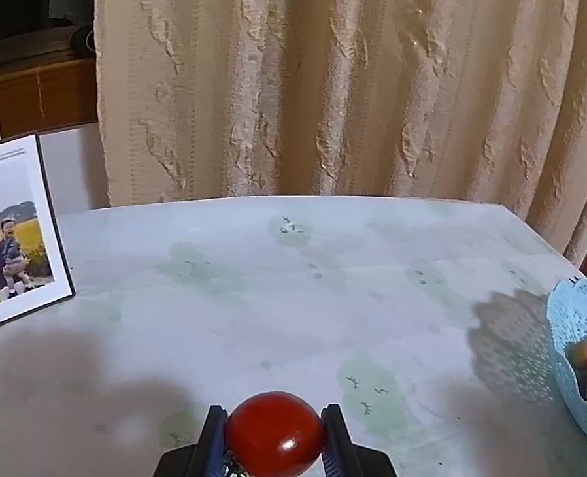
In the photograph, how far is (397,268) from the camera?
1.279 feet

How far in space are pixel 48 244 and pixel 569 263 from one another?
61.7 centimetres

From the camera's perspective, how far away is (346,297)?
34.2 cm

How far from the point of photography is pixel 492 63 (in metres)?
0.690

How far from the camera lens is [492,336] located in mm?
319

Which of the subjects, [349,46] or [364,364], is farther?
[349,46]

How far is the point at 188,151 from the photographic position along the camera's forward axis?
623 mm

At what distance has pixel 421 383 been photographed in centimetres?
26.6

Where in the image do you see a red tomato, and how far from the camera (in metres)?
[272,436], 0.100 metres

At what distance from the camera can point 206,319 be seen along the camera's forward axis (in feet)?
0.985

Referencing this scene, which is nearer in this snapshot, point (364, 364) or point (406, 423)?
point (406, 423)

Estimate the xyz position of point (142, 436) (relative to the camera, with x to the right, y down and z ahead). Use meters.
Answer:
(-0.091, 0.115, 0.206)

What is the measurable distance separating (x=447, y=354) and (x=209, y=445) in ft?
0.832

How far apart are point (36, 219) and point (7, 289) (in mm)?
62

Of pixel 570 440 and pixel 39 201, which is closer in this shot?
pixel 570 440

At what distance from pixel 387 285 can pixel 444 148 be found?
57.3 cm

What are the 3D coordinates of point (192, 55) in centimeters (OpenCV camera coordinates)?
(-14.2, -27.6, 53.9)

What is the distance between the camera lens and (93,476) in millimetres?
176
